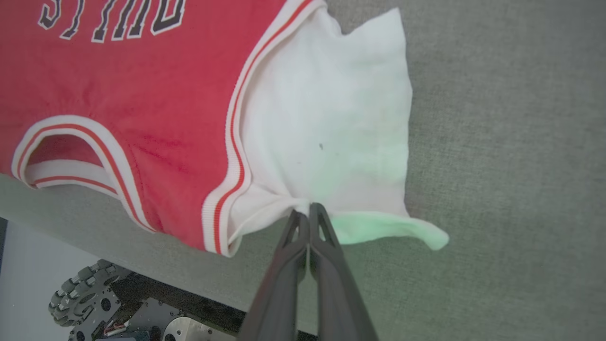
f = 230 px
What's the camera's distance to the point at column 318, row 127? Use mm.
129 millimeters
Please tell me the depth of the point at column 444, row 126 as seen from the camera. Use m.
0.130 meters
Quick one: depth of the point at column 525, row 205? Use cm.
12.2 centimeters
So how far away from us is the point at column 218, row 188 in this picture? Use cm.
13.0 centimeters
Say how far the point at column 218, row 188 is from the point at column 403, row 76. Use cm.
11.2 centimeters
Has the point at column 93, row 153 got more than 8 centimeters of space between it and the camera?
yes
